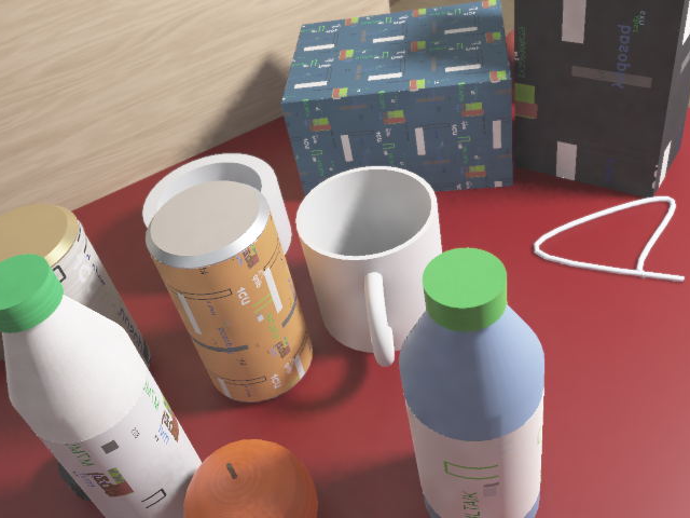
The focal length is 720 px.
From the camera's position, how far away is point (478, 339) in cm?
26.5

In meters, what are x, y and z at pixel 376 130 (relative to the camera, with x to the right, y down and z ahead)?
(0.022, -0.090, 0.508)

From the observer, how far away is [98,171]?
0.597m

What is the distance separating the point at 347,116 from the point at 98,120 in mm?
212

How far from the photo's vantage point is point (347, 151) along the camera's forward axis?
52.3cm

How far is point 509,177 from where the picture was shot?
0.528m

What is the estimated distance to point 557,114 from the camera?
19.54 inches

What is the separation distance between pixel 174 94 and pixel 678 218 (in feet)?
1.286

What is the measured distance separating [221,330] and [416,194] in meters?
0.145

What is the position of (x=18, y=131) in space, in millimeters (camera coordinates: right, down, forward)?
(-250, -98, 547)

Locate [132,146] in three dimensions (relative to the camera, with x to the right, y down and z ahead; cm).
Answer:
(-17.8, -9.4, 60.0)

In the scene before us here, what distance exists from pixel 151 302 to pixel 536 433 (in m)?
0.302

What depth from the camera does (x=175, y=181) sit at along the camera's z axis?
528 millimetres

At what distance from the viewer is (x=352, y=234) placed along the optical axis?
0.477 m

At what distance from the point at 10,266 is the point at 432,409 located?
0.572 feet

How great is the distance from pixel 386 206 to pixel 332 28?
0.182 m

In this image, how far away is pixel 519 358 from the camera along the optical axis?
0.274 meters

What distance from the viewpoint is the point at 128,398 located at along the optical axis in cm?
30.8
